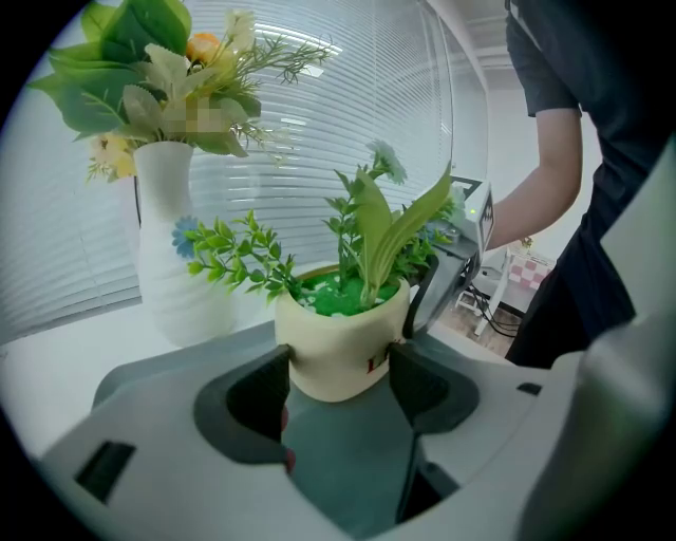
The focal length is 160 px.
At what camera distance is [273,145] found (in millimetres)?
237

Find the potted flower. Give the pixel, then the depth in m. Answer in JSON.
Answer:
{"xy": [340, 342], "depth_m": 0.077}

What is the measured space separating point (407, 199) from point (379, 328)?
0.524 m

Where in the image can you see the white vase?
[173, 265]

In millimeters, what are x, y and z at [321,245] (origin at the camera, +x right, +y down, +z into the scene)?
(-42, -61, 373)

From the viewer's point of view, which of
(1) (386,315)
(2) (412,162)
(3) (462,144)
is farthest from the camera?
(3) (462,144)

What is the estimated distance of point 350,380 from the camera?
99mm

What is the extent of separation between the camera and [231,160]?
21.1cm

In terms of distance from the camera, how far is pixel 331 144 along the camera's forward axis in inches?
11.49

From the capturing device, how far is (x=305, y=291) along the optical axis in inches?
4.04

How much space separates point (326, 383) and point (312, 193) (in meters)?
0.330

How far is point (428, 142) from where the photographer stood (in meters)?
0.446

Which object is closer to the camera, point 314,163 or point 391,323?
point 391,323

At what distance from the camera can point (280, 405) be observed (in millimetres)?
66

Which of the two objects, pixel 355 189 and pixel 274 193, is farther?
pixel 274 193

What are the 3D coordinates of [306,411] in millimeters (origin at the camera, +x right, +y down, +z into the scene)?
(-23, 101, 91)

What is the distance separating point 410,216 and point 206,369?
20.7cm

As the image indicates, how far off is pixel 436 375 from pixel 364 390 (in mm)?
83

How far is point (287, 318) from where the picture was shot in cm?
8.6
